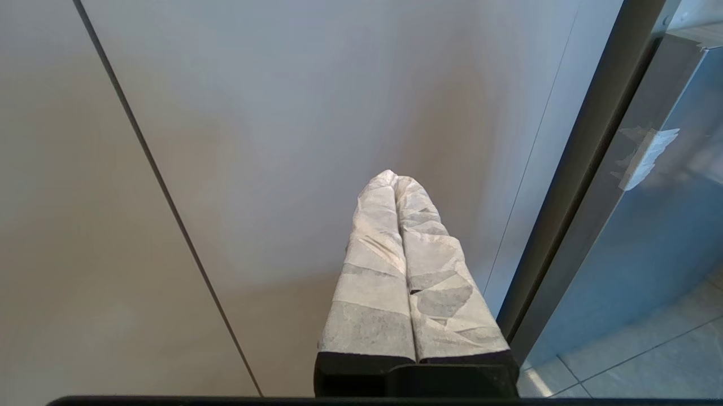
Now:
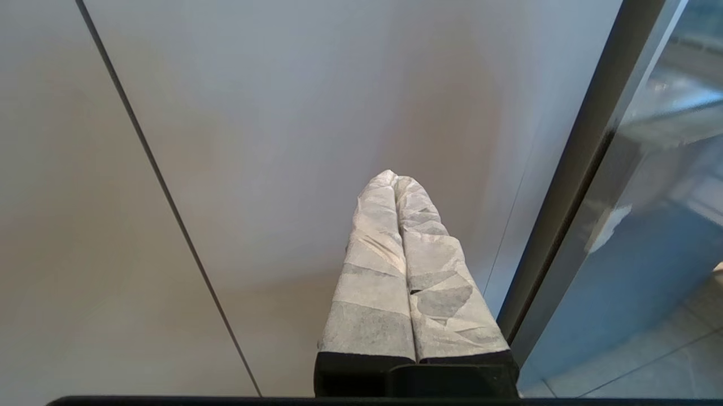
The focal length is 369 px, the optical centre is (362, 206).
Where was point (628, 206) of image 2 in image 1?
[675, 130]
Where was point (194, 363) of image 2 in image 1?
[166, 319]
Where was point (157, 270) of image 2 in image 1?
[108, 188]
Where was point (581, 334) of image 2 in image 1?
[603, 302]
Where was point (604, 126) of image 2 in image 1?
[649, 33]
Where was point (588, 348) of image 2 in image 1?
[608, 320]
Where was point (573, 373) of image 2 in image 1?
[590, 349]
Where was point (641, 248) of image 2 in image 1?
[681, 194]
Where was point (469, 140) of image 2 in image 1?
[491, 34]
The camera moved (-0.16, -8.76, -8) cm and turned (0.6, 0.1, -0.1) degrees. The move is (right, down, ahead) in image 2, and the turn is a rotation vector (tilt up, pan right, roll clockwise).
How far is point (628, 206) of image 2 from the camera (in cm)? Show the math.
In image 1: (675, 130)
Lens distortion: small
Corrected for the turn = (675, 130) rotated by (-0.6, -0.1, 0.1) degrees = (673, 135)
Shift in y = 135 - 206 = -71 px
Pixels from centre = 135 - 206 = -71 px
Depth = (focal length * move down - pixels from centre * move ahead) / shift = (369 * (-8.76) - (-71) * (-8)) / (-71) = (-3232.44 - 568) / (-71) = -3800.44 / (-71) = 53.5 cm
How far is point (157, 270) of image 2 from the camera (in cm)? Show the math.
In image 1: (108, 188)
Lens distortion: small
Corrected for the turn = (108, 188) rotated by (-0.6, -0.1, 0.1) degrees = (107, 191)
Shift in y = 191 - 270 = -79 px
Pixels from centre = 191 - 206 = -15 px
Depth = (focal length * move down - pixels from centre * move ahead) / shift = (369 * (-8.76) - (-15) * (-8)) / (-79) = (-3232.44 - 120) / (-79) = -3352.44 / (-79) = 42.4 cm
